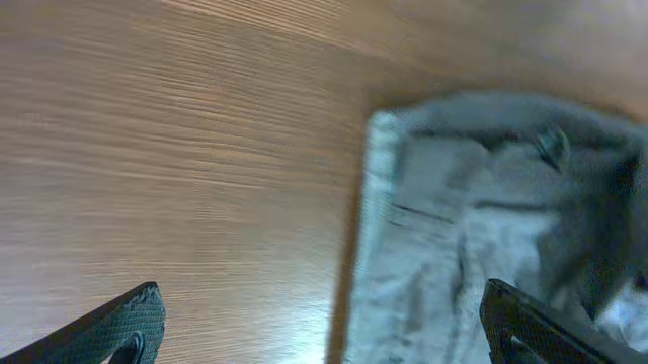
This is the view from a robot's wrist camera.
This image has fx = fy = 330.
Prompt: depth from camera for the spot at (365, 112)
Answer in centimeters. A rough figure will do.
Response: About 25 centimeters

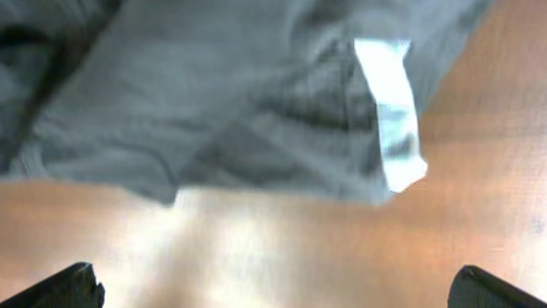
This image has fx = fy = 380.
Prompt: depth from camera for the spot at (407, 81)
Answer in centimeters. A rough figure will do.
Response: About 24 centimeters

